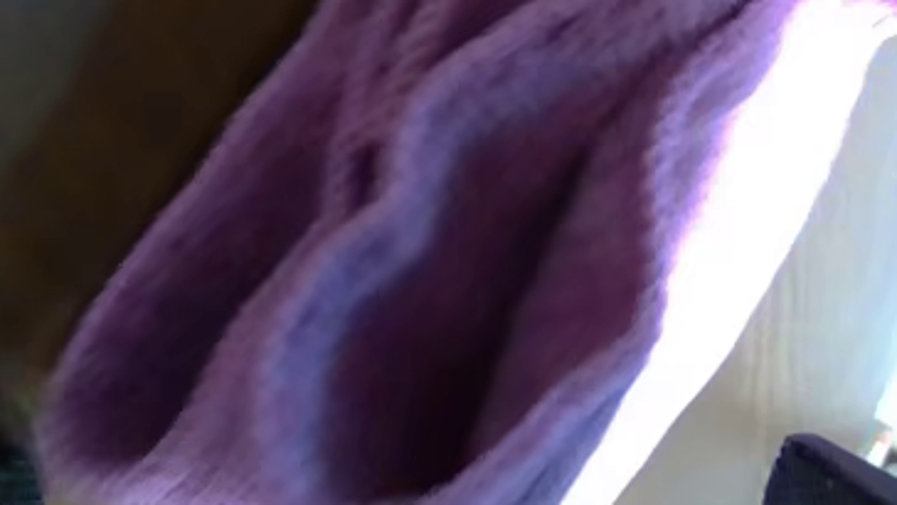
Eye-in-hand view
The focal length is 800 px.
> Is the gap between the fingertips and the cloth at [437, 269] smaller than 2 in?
yep
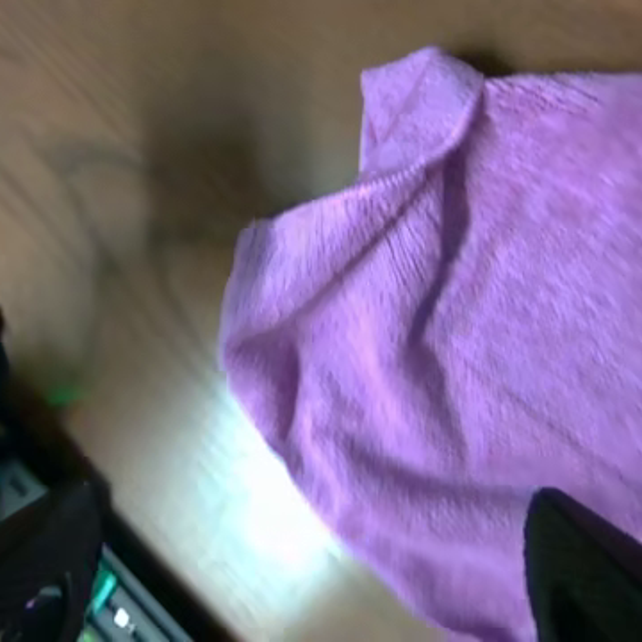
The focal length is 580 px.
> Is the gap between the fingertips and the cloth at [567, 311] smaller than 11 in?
yep
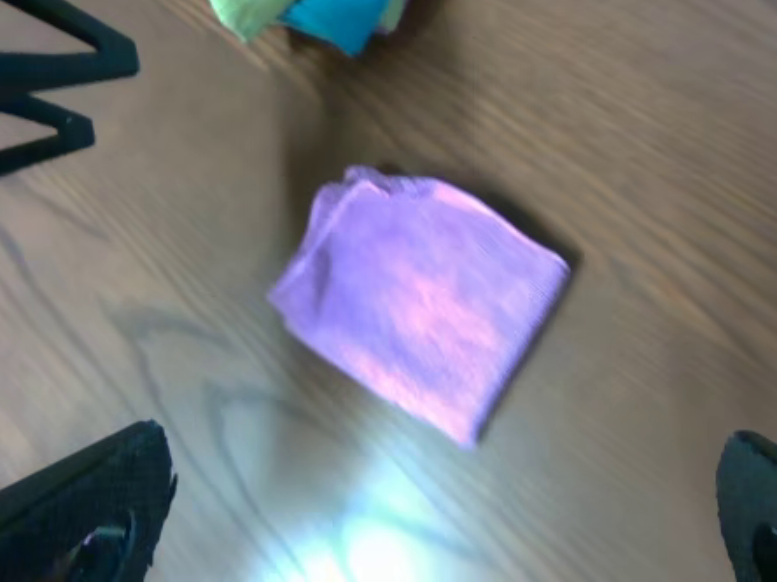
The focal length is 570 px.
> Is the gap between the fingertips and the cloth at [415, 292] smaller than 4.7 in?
nope
